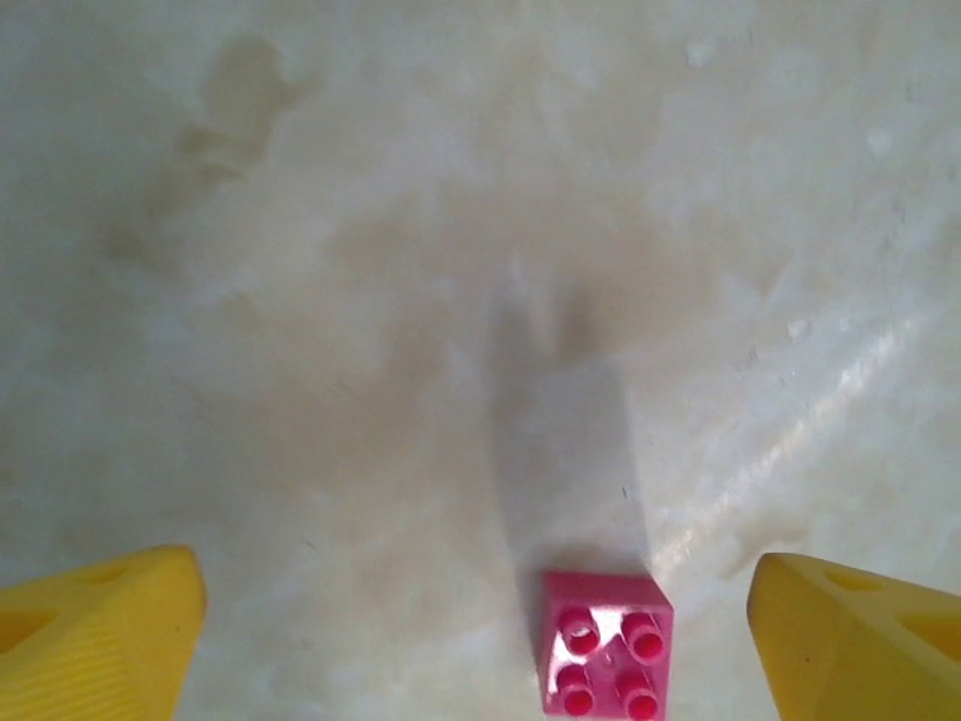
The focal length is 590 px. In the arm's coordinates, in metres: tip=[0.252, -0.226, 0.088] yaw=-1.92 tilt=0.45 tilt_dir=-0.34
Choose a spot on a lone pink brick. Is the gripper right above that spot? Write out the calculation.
Lone pink brick: pixel (607, 643)
Going straight down, the gripper lands at: (476, 483)
Error right in the image ≈ 0.034 m
Error up in the image ≈ -0.038 m
Image right, in the arm's axes = (cos(yaw), sin(yaw)) = (cos(-1.92), sin(-1.92)) = (-0.342, -0.940)
Image up, in the arm's axes = (-sin(yaw), cos(yaw)) = (0.940, -0.342)
Move = error right × image right + error up × image up = 0.034 × (-0.342, -0.940) + (-0.038) × (0.940, -0.342) = (-0.047, -0.019) m
Target = tip + move = (0.252, -0.226) + (-0.047, -0.019) = (0.205, -0.245) m
Length of the move = √((-0.047)² + (-0.019)²) = 0.051 m
Lined up (within 0.02 m)? 0.051 ≥ 0.02, so no
